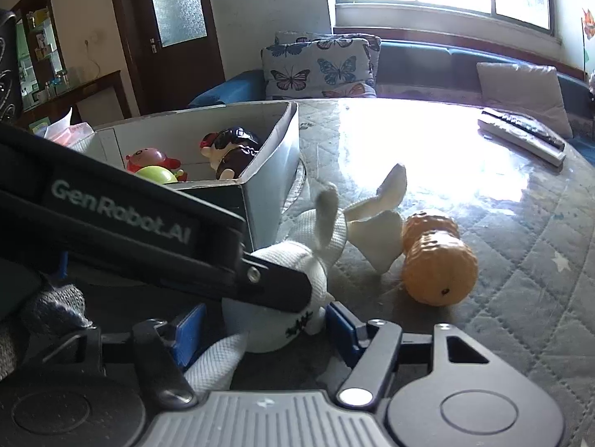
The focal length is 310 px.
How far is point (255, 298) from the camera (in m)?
0.116
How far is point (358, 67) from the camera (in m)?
1.344
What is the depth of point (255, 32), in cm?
166.8
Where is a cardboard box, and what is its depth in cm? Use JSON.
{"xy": [255, 196], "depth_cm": 16.9}
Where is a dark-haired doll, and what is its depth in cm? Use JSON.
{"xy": [229, 151], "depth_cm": 24.9}
